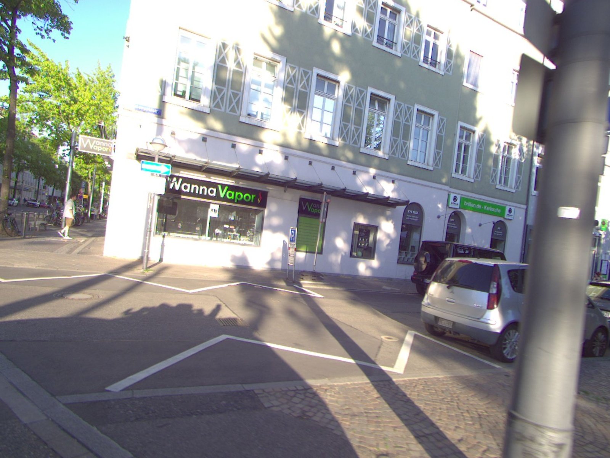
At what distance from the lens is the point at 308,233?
1519cm

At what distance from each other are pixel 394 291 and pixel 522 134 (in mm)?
12106

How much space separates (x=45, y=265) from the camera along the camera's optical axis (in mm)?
9423

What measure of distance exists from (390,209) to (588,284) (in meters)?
15.0

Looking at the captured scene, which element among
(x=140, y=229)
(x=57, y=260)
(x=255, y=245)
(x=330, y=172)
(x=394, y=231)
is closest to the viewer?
(x=57, y=260)

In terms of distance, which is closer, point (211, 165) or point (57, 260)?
point (57, 260)

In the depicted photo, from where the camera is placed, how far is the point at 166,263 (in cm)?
1257

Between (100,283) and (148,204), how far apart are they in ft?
15.2

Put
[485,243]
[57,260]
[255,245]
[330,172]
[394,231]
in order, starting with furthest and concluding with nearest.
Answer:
[485,243]
[394,231]
[330,172]
[255,245]
[57,260]

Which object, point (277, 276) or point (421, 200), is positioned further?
point (421, 200)

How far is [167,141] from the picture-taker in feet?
41.7

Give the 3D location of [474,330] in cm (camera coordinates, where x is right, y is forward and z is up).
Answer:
(265, 582, -152)

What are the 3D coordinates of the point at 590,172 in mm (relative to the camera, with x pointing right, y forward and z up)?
(1514, 1995, 285)

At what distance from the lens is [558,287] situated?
2.00m

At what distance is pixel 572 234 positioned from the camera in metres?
2.01

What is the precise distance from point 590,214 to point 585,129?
0.44 m

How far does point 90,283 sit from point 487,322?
7.85 m

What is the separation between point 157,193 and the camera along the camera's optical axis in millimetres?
10685

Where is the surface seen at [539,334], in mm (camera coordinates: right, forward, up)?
(3787, 6021, -1646)

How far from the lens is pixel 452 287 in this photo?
635 centimetres

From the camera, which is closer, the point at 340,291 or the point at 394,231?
the point at 340,291

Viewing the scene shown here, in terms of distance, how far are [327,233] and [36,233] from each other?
561 inches

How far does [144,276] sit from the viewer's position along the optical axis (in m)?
9.95
